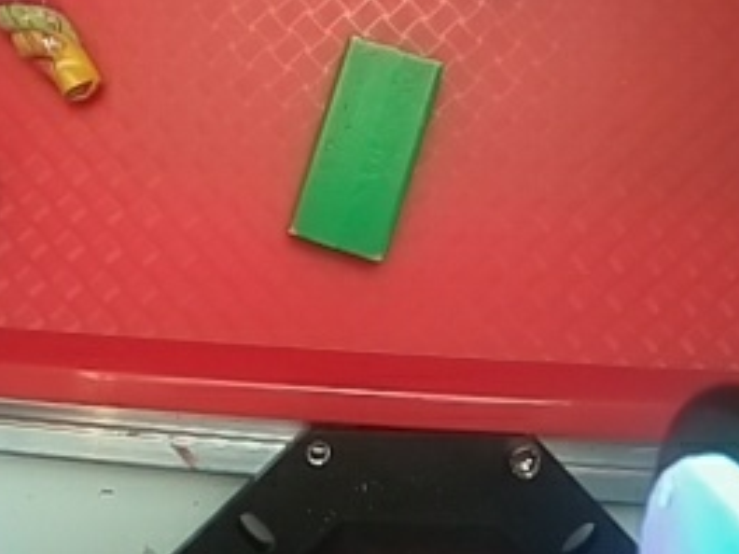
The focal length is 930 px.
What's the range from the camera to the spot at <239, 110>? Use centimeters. 28.6 centimeters
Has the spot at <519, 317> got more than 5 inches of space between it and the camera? yes
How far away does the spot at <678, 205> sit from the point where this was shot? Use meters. 0.298 meters
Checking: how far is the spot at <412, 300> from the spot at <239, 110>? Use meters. 0.081 meters
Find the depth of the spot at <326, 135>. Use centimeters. 27.7 centimeters
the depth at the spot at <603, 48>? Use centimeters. 29.4 centimeters
